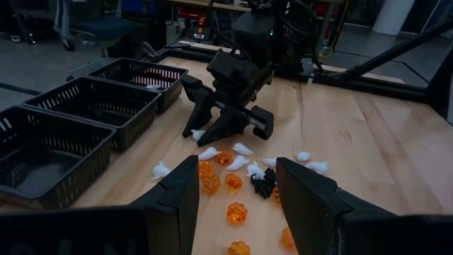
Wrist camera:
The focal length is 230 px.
To be in line with the black basket at 55,148, the fingertips should slide 25 cm to the left.
The approach depth from the fingertips to the black basket at 55,148 is about 19 cm.
The forward distance from the fingertips along the approach axis to the white ghost at 239,161 is 19 cm.
